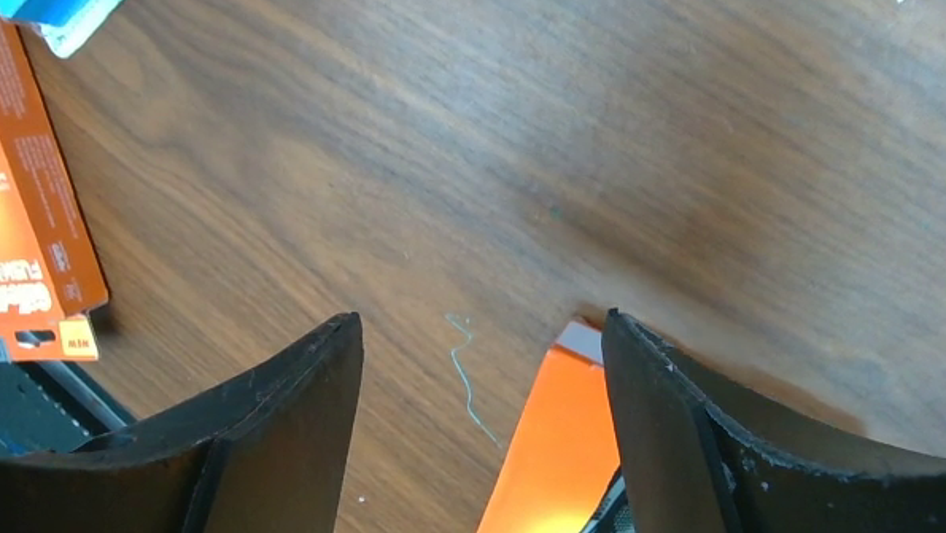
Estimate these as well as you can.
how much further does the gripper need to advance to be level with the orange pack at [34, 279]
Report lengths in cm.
Something like 9.3 cm.
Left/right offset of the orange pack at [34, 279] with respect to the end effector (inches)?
8.3 in to the left, approximately.
